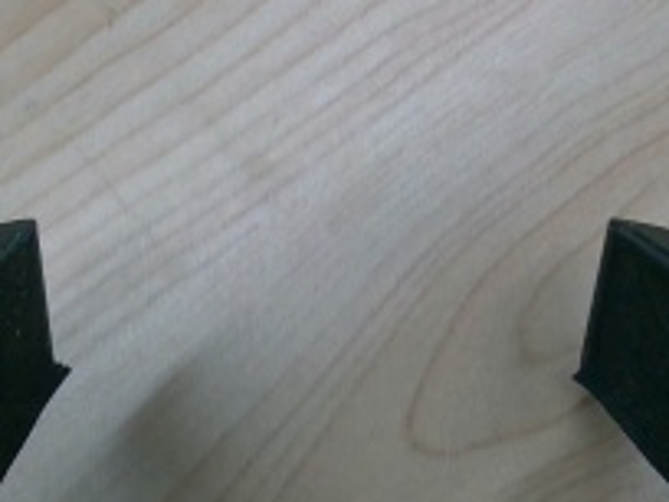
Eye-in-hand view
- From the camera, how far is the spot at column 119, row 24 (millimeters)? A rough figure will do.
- 142 millimeters
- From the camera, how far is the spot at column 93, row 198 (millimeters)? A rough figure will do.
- 127 millimeters
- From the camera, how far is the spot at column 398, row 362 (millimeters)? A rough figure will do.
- 112 millimeters
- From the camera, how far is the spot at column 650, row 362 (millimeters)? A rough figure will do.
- 87 millimeters
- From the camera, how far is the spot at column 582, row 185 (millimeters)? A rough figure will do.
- 121 millimeters
